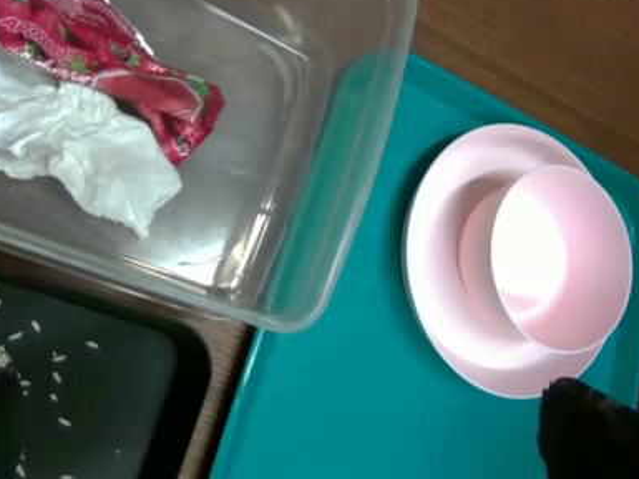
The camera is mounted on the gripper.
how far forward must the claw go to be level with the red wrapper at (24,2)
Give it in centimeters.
19.8 cm
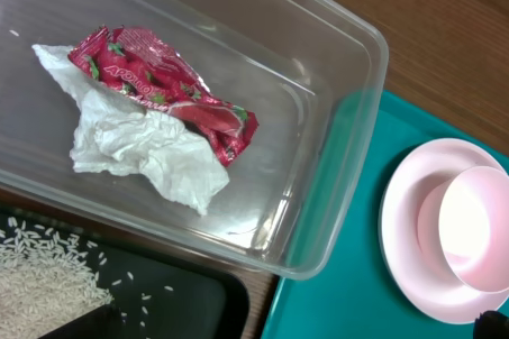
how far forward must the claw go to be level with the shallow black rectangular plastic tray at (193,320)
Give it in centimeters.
14.7 cm
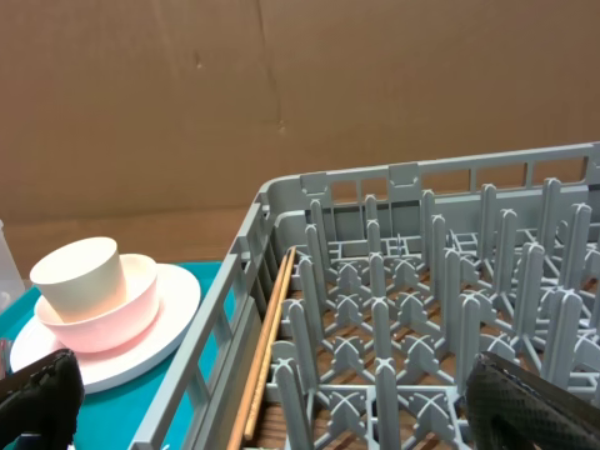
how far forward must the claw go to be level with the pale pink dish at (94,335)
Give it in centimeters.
22.0 cm
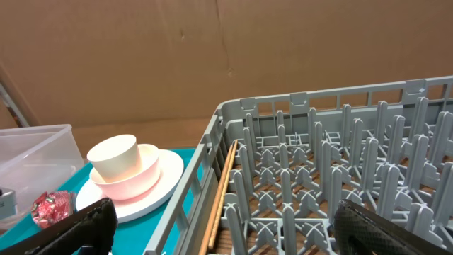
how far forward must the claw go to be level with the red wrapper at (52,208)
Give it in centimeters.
21.1 cm
